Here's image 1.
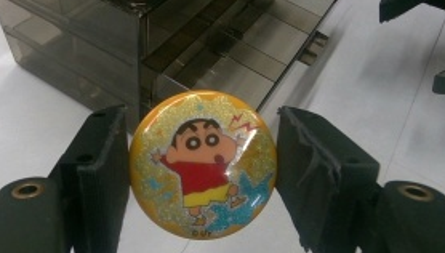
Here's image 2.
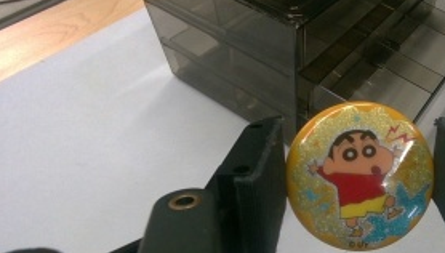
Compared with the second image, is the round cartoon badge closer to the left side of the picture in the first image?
Yes
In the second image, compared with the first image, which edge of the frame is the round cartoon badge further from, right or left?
Left
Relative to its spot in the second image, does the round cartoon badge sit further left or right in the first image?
Left
